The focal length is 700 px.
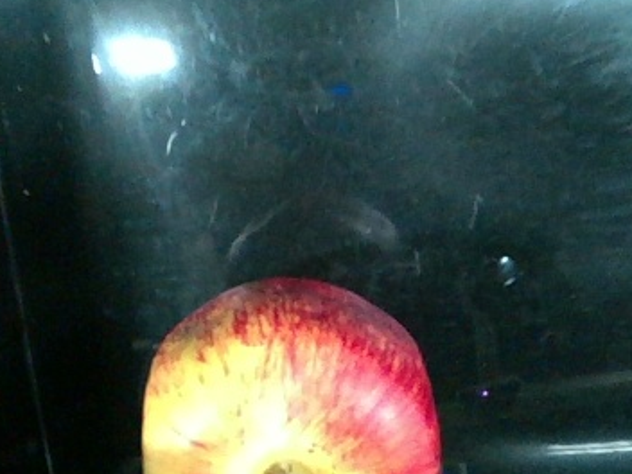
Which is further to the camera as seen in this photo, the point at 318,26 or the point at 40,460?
the point at 40,460

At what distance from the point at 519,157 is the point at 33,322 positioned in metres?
0.155

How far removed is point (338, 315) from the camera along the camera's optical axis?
144 mm

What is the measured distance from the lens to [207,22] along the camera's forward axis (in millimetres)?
194

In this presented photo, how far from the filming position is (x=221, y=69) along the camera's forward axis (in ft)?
0.645

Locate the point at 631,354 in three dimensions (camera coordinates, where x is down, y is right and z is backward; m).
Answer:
(0.035, 0.095, -0.204)

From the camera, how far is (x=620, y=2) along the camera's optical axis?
7.14 inches

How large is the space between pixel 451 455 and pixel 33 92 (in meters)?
0.167

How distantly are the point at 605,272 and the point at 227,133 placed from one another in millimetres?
117

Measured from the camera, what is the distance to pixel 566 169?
0.194m

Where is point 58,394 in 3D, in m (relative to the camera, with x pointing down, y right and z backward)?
(0.050, -0.082, -0.223)

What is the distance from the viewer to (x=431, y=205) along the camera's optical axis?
0.201 meters

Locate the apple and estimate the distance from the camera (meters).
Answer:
[291,447], 0.133 meters

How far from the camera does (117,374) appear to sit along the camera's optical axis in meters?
0.221

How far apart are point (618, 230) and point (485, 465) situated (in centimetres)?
8.4

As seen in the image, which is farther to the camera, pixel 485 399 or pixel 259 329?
pixel 485 399

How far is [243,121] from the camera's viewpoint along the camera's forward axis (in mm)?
200
